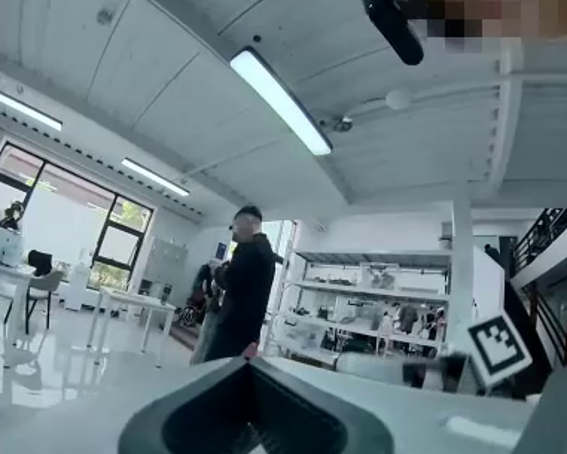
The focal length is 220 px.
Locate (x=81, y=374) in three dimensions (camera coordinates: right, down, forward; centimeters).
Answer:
(-173.9, 129.8, 123.7)

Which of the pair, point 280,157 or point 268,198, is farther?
point 268,198

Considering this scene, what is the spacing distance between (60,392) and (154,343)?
2.035 metres

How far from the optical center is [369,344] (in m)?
2.189

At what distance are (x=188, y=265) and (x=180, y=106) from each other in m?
3.641

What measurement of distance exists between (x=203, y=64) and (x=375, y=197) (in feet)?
8.816

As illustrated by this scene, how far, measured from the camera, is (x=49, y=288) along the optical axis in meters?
1.670

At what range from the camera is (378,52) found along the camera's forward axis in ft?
4.711

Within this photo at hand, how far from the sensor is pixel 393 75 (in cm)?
157.8

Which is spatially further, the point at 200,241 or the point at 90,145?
the point at 200,241

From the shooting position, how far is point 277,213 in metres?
4.284

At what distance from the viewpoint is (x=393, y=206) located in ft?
9.783

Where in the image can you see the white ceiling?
(136, 26)

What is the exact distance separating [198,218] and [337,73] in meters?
4.568

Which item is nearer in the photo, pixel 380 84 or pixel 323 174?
pixel 380 84

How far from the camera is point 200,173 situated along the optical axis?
3.500 meters

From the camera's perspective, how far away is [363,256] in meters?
2.698

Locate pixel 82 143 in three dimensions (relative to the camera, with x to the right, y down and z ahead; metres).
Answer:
(-3.494, -1.603, 2.956)
